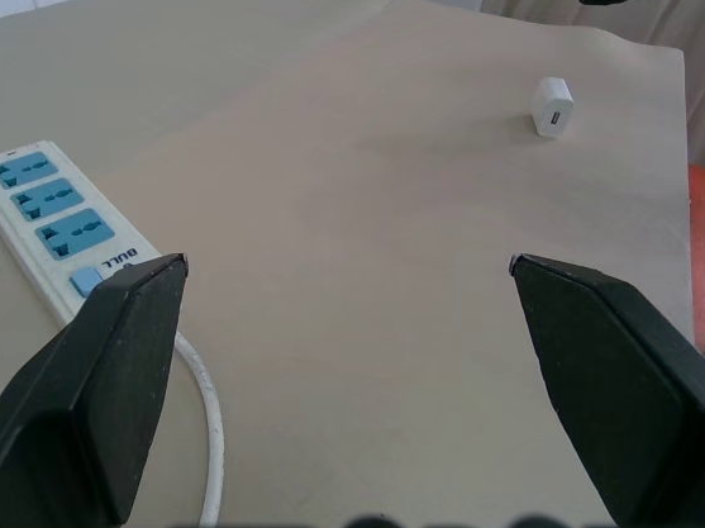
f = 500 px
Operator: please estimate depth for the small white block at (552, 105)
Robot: 43.2 cm
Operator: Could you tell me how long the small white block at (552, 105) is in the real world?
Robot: 5.5 cm
